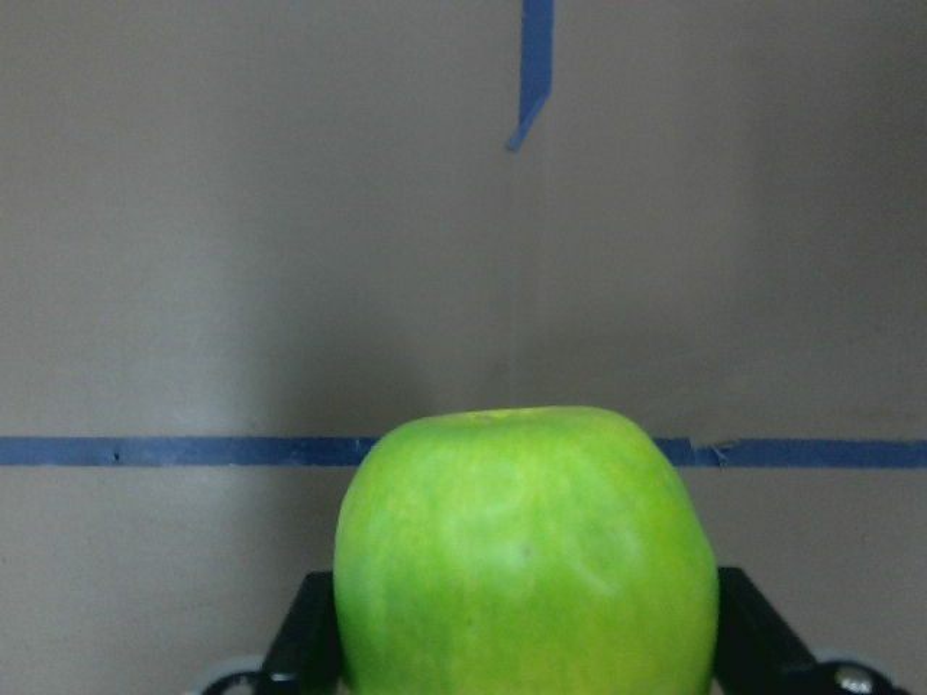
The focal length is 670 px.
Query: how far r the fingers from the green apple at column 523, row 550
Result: approx. 44 millimeters
